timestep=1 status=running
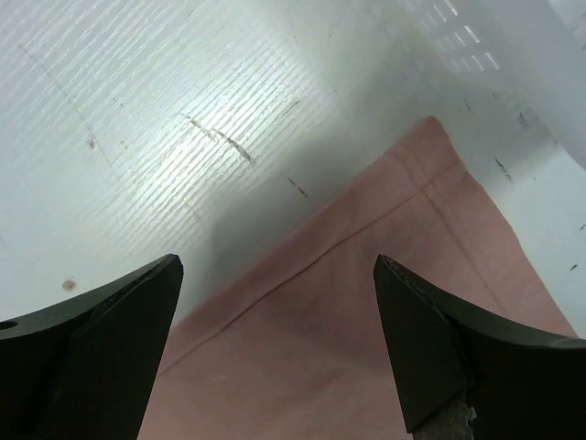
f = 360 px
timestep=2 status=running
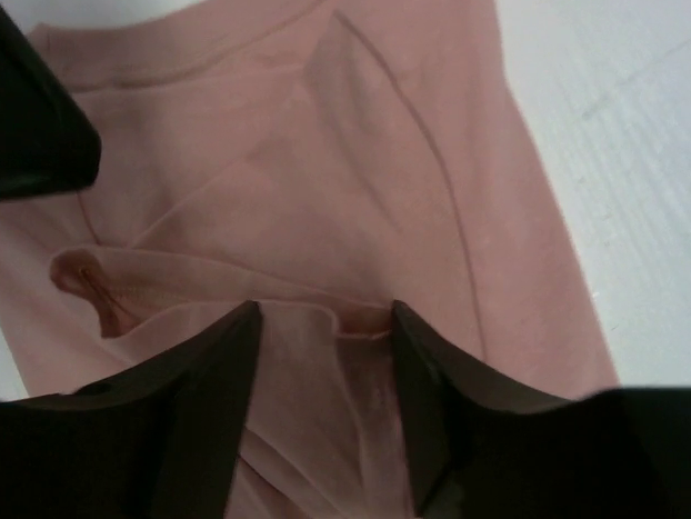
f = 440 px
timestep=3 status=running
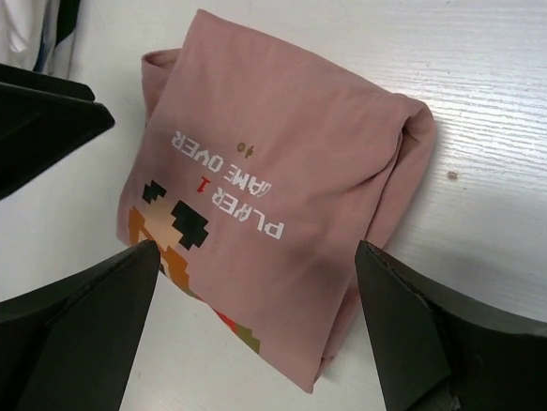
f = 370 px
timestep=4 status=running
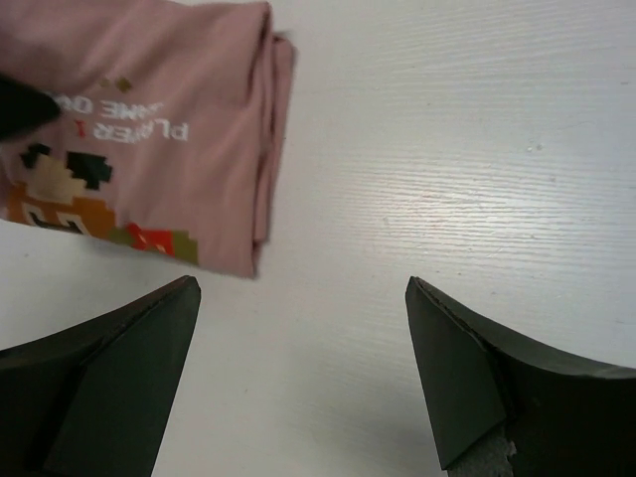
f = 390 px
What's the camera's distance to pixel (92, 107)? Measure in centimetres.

It's roughly 29.5 centimeters from the lens.

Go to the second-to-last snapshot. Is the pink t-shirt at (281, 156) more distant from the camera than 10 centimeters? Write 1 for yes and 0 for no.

1

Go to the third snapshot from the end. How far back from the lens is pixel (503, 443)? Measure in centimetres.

The camera is 4.8 centimeters from pixel (503, 443).

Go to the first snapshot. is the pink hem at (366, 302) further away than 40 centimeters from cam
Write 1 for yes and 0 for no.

0

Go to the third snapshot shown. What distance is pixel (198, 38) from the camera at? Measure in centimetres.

Close to 30.2 centimeters.

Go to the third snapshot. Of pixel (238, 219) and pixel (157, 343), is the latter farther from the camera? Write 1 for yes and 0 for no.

1

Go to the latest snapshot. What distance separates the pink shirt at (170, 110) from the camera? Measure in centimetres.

Maybe 30.1 centimeters.

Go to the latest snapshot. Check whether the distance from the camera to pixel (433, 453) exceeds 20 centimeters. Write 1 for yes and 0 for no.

1

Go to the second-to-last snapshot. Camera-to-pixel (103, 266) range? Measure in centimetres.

Its depth is about 10.9 centimeters.

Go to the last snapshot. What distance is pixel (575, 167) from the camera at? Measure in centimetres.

Estimated at 23.3 centimeters.

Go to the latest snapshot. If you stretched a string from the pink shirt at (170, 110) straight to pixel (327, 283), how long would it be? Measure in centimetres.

The distance is about 18.1 centimeters.

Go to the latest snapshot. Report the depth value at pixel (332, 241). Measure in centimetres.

Looks like 29.3 centimeters.

